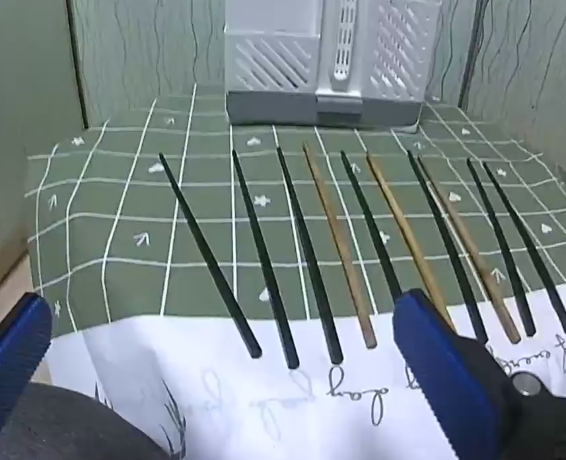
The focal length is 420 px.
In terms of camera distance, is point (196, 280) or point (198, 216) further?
point (198, 216)

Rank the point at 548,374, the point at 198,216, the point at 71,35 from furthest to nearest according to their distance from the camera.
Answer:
the point at 71,35, the point at 198,216, the point at 548,374

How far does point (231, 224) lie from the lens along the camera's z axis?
0.336 meters

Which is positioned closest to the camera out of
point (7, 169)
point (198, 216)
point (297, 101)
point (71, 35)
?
point (198, 216)

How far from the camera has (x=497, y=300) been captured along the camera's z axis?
0.960 ft

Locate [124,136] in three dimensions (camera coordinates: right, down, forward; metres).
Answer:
(-0.172, -0.101, 0.418)

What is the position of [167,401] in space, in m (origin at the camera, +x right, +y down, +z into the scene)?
(-0.068, 0.109, 0.236)

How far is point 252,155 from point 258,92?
82 millimetres

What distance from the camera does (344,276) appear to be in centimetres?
30.6

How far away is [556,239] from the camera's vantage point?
0.356m

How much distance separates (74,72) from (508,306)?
1.007m

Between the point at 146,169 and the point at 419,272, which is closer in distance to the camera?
the point at 419,272

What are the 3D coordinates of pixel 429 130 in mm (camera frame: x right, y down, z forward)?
(192, -123, 503)

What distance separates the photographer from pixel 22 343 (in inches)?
3.31

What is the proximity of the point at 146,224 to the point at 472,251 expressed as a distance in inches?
10.88

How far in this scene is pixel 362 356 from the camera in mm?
253

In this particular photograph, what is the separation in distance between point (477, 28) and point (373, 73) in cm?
43.0

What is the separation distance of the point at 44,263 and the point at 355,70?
0.381 metres

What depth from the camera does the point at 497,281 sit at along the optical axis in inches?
12.28

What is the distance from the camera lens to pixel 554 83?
0.709 meters

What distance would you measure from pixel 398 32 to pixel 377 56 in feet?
0.121

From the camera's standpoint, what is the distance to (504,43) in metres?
0.683

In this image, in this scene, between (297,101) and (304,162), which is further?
(297,101)
